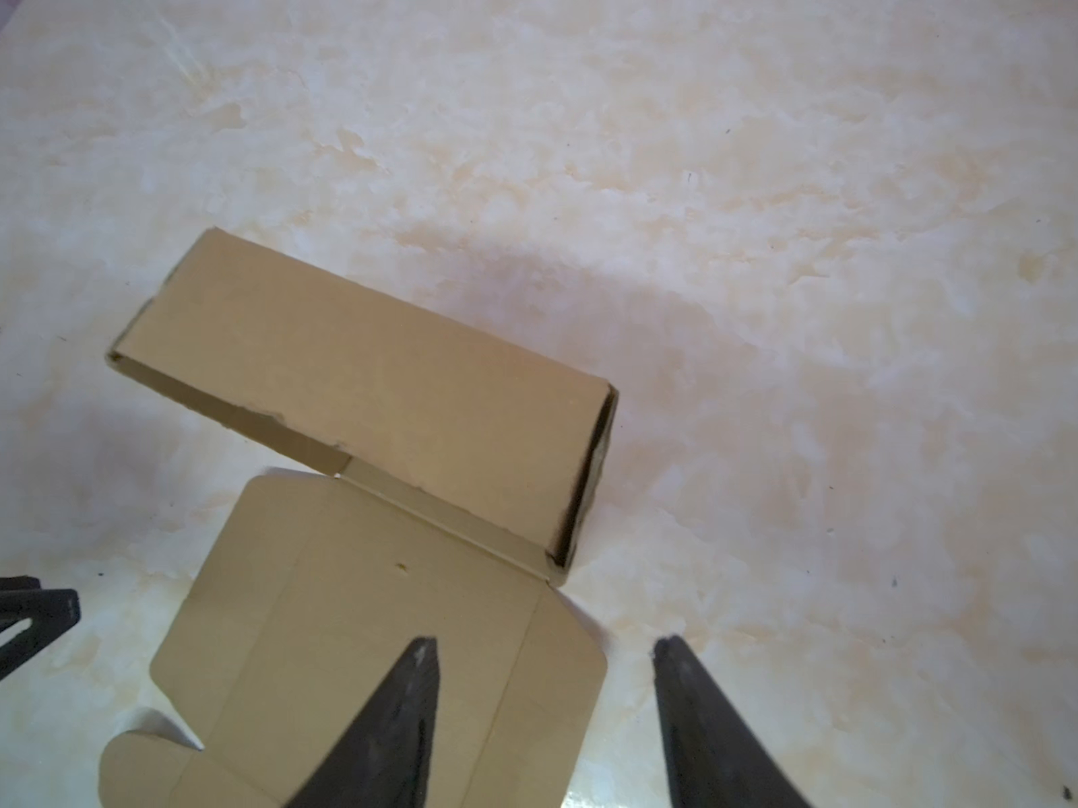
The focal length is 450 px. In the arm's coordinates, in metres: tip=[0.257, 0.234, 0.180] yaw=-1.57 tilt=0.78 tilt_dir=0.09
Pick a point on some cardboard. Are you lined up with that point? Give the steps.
Cardboard: pixel (453, 433)
Spot straight below the gripper: (565, 599)
Offset right in the picture ≈ -0.026 m
Offset up in the picture ≈ 0.053 m
Picture right, in the arm's axes = (cos(yaw), sin(yaw)) = (cos(-1.57), sin(-1.57)) = (0.001, -1.000)
Picture up, in the arm's axes = (-sin(yaw), cos(yaw)) = (1.000, 0.001)
Move = offset right × picture right + offset up × picture up = -0.026 × (0.001, -1.000) + 0.053 × (1.000, 0.001) = (0.053, 0.026) m
Goal = tip + move = (0.257, 0.234) + (0.053, 0.026) = (0.310, 0.260) m
Distance to move = √(0.053² + 0.026²) = 0.059 m
Lined up (within 0.02 m)? 0.059 ≥ 0.02, so no
